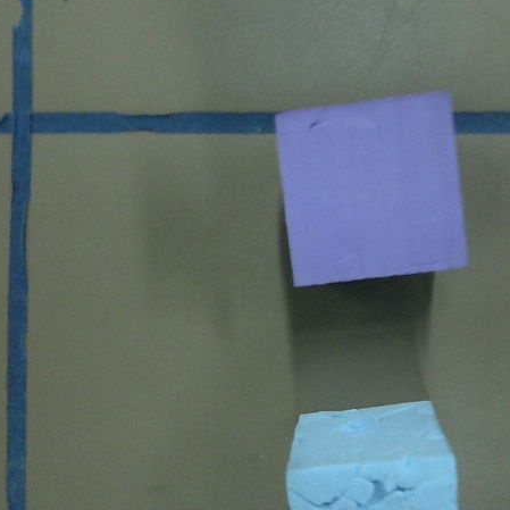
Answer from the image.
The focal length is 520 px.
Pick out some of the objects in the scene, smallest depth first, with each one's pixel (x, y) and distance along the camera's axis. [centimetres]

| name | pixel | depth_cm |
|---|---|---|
| purple cube | [371, 189] | 17.8 |
| light blue foam block | [394, 457] | 18.4 |

